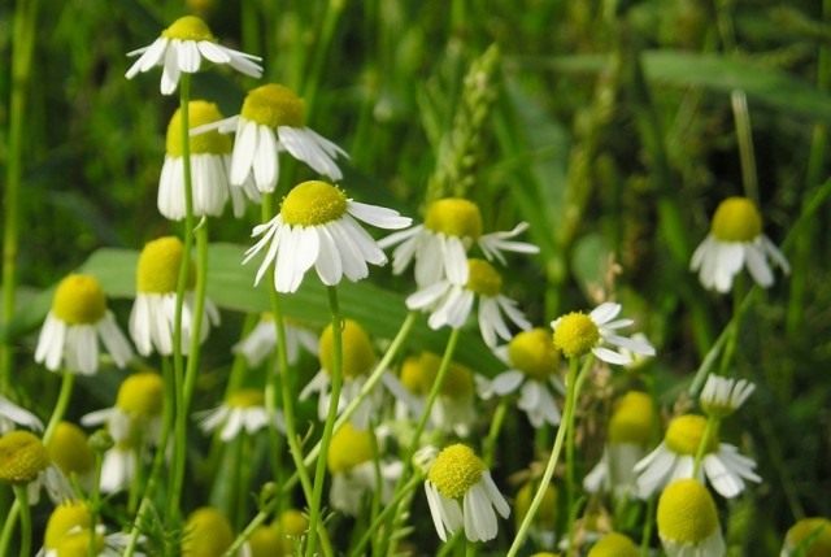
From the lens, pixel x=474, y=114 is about 33.8 cm away.
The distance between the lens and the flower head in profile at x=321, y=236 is 26.8 cm.
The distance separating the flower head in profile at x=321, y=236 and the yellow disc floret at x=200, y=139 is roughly 3.4 cm.
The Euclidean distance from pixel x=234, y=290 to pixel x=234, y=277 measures 0.3 cm.
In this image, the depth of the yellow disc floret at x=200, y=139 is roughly 29.5 cm.
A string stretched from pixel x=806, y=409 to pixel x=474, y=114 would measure 8.9 cm.
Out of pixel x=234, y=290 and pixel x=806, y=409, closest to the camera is pixel x=234, y=290.
